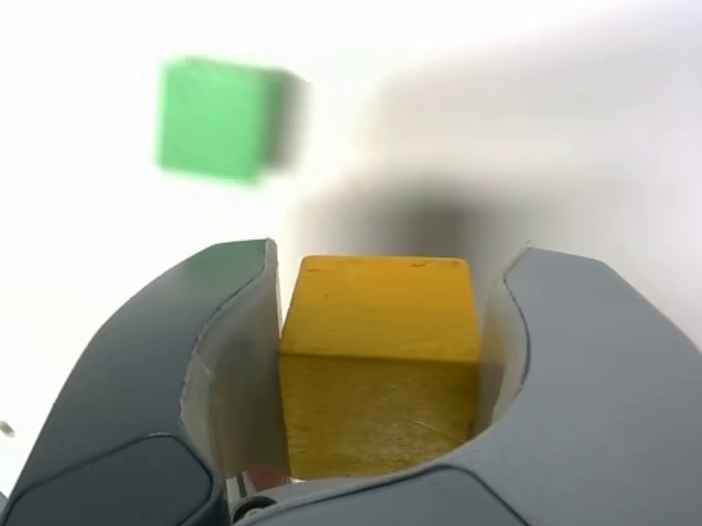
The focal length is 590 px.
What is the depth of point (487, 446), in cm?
6.4
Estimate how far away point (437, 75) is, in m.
0.23
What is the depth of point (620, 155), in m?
0.23
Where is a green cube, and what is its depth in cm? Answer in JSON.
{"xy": [219, 106], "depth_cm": 20.9}
